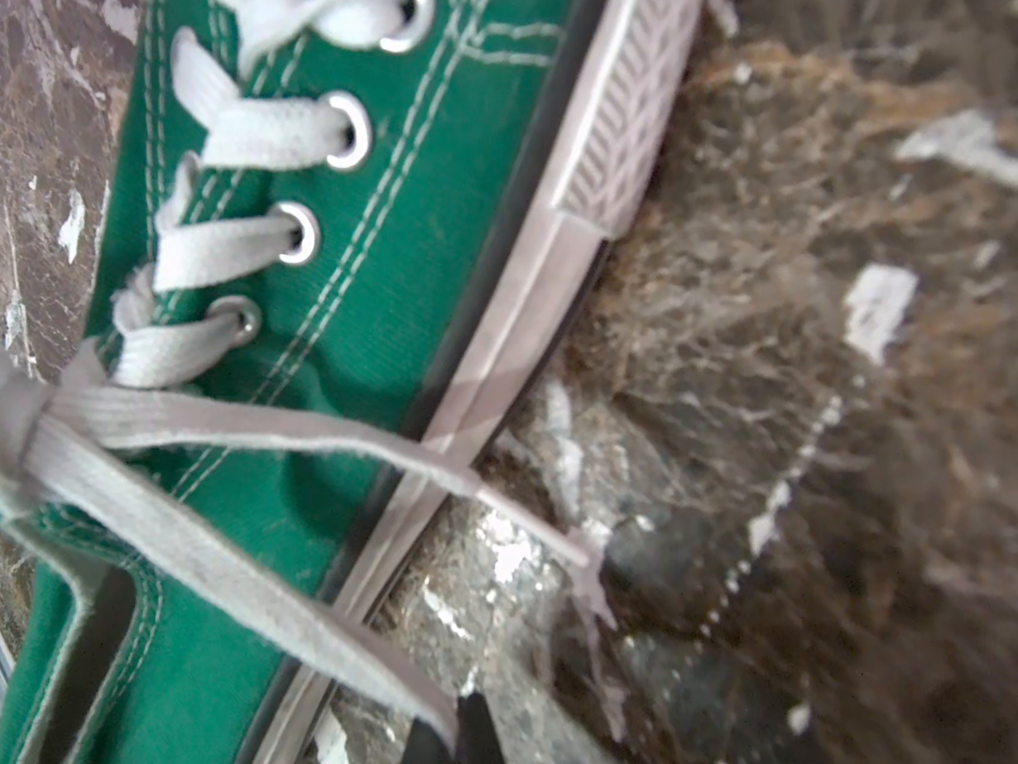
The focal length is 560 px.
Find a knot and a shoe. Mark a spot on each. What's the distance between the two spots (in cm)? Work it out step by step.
Knot: pixel (19, 398), depth ≈ 8.5 cm
Shoe: pixel (405, 81), depth ≈ 7.4 cm
Difference across the image ≈ 7.2 cm
Depth difference = 8.5 − 7.4 = 1.1 cm
Total distance = √(difference across the image² + depth difference²) = √(7.2² + 1.1²) = 7.3 cm
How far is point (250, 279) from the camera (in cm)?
9.3
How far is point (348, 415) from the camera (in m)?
0.09
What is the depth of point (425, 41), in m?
0.07
